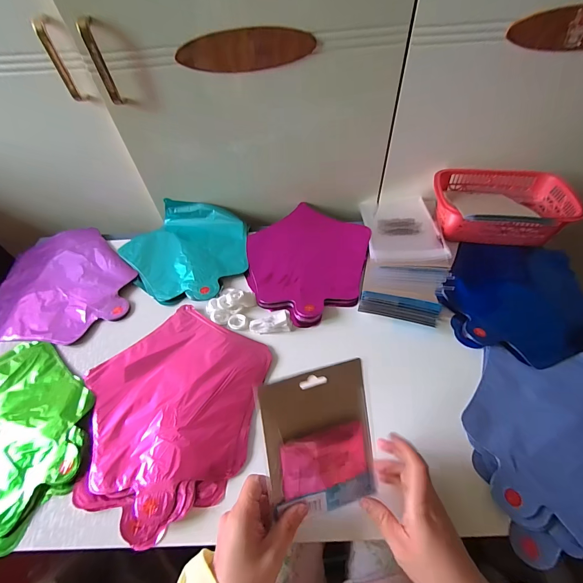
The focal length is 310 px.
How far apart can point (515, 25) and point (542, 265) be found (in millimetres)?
371

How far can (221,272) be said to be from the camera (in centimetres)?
54.6

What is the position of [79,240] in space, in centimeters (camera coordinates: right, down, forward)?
(-43.2, -10.3, 63.6)

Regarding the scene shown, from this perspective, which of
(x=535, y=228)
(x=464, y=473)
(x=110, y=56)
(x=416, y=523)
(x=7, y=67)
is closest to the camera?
(x=416, y=523)

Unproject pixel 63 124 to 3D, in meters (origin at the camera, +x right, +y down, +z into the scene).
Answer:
(-0.800, -0.587, 1.099)

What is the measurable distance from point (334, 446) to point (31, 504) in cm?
35.5

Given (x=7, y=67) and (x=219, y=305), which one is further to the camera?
(x=7, y=67)

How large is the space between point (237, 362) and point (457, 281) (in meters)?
0.37

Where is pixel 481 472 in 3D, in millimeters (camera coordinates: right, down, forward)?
(215, 204, 353)

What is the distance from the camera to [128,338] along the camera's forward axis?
48.8cm

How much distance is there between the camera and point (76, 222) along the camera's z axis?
1.14 metres

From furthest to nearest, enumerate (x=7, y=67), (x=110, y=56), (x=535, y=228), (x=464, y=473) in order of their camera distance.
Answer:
1. (x=7, y=67)
2. (x=535, y=228)
3. (x=110, y=56)
4. (x=464, y=473)

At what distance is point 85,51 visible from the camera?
438 millimetres

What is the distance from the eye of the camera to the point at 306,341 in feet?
1.54

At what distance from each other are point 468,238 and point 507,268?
0.326 feet

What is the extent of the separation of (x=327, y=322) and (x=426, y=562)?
0.29m

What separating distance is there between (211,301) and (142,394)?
16.5 centimetres

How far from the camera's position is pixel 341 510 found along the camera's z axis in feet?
1.05

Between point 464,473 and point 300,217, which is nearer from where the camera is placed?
point 464,473

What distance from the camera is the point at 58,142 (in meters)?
1.08

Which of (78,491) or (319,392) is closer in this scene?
(319,392)

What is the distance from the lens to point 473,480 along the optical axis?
346 millimetres

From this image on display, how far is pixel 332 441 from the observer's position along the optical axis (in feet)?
1.03
